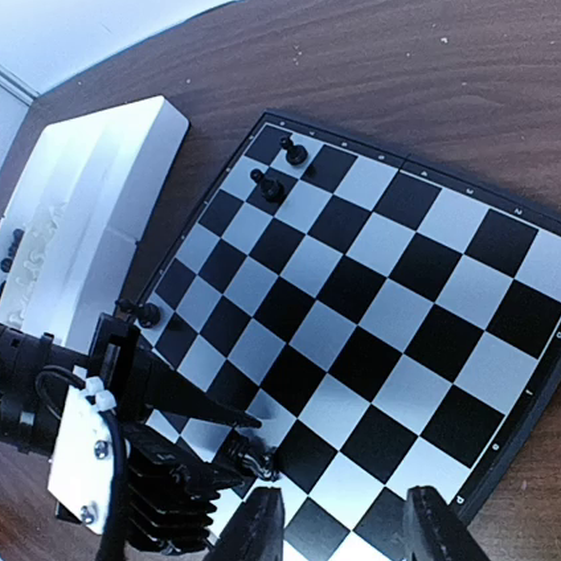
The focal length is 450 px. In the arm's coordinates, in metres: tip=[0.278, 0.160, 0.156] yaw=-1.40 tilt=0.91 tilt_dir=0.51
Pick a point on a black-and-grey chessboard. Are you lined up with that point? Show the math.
Black-and-grey chessboard: at (396, 315)
Where the gripper would land if it went straight down: (450, 478)
Error right in the image: about -0.023 m
Error up in the image: about 0.089 m
Image right, in the arm's axes = (cos(yaw), sin(yaw)) = (cos(-1.40), sin(-1.40)) = (0.170, -0.985)
Image up, in the arm's axes = (-sin(yaw), cos(yaw)) = (0.985, 0.170)
Move = error right * image right + error up * image up = -0.023 * (0.170, -0.985) + 0.089 * (0.985, 0.170) = (0.084, 0.038) m
Goal = tip + move = (0.278, 0.160) + (0.084, 0.038) = (0.362, 0.198) m
Length of the move = sqrt(0.084^2 + 0.038^2) = 0.092 m
Lined up (within 0.02 m)? 0.092 >= 0.02, so no
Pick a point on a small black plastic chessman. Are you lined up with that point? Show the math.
Small black plastic chessman: at (271, 189)
Where the gripper would land if it went straight down: (450, 478)
Error right in the image: about -0.103 m
Error up in the image: about 0.188 m
Image right, in the arm's axes = (cos(yaw), sin(yaw)) = (cos(-1.40), sin(-1.40)) = (0.170, -0.985)
Image up, in the arm's axes = (-sin(yaw), cos(yaw)) = (0.985, 0.170)
Move = error right * image right + error up * image up = -0.103 * (0.170, -0.985) + 0.188 * (0.985, 0.170) = (0.168, 0.133) m
Goal = tip + move = (0.278, 0.160) + (0.168, 0.133) = (0.446, 0.293) m
Length of the move = sqrt(0.168^2 + 0.133^2) = 0.214 m
Lined up (within 0.02 m)? 0.214 >= 0.02, so no
